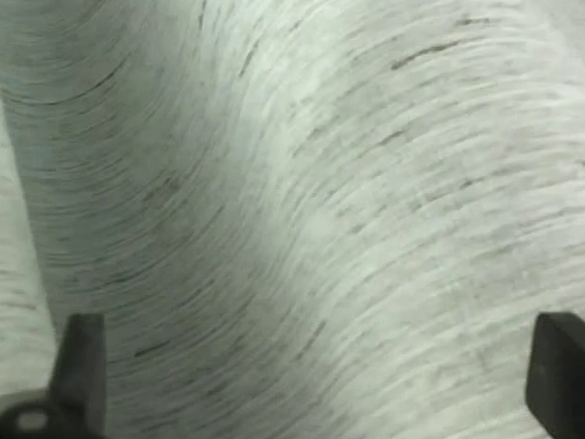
Question: Where along the depth axis is the spot at pixel (382, 404), counting from the camera? In metres, please. Just the number.
Answer: 0.199

Question: Please tell me the depth of the curtain at (385, 106) as seen from the camera. In metres, please. Just the number.
Answer: 0.216

Question: Work out how far the spot at pixel (415, 19) is from the camera's viewpoint. In metres, please. Just the number.
Answer: 0.222

